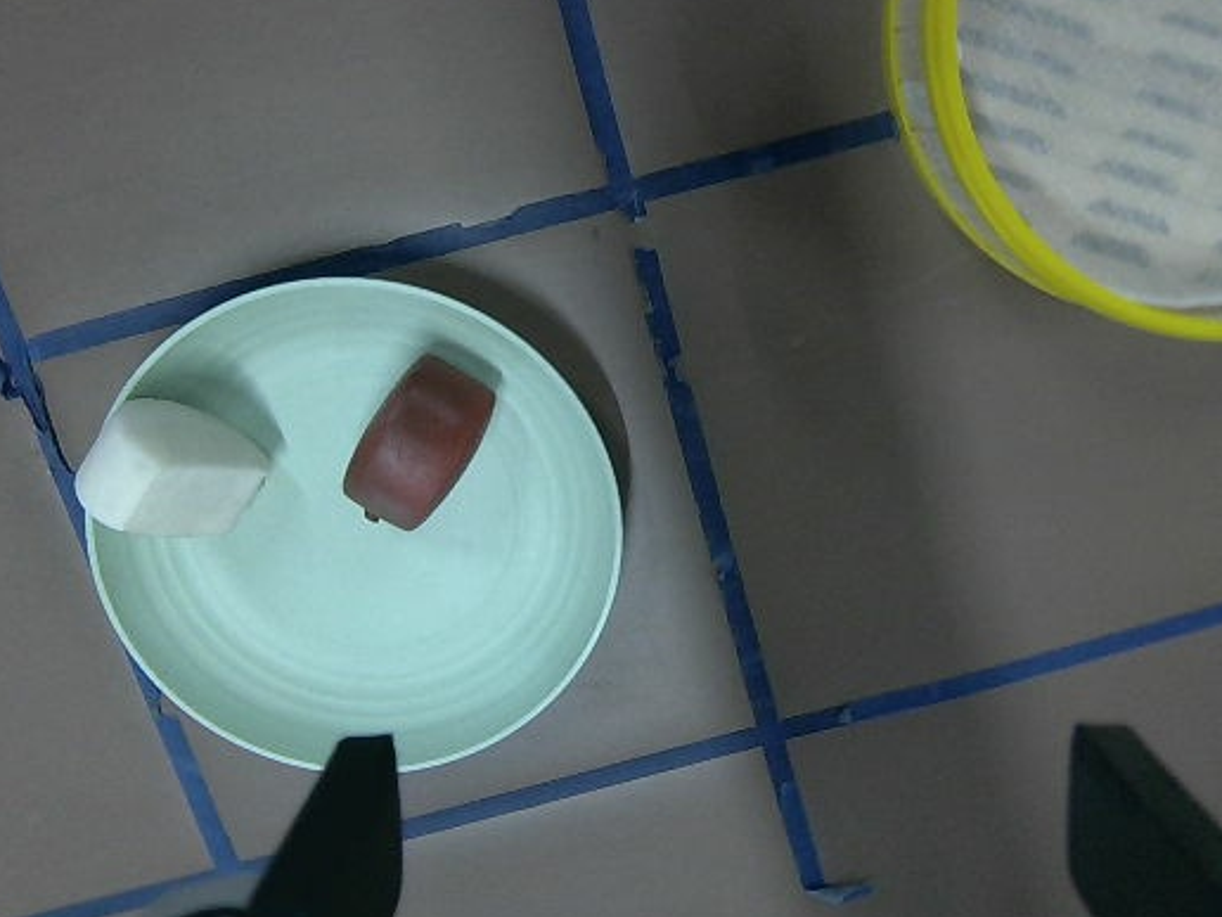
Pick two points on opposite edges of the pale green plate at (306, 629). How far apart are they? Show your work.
Actual span: about 19.4 cm
Edge pixels: (305, 764), (412, 290)
Span in pixels = sqrt((412 - 305)^2 + (764 - 290)^2) = 486 px
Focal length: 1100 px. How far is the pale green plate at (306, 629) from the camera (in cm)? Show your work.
Depth = focal length * actual span / span in pixels = 1100 * 19.4 / 486 = 43.9 cm
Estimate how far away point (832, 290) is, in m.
0.426
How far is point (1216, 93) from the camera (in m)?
0.388
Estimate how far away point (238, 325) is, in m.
0.403
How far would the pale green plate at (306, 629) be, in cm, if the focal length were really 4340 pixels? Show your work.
Depth = focal length * actual span / span in pixels = 4340 * 19.4 / 486 = 173.2 cm
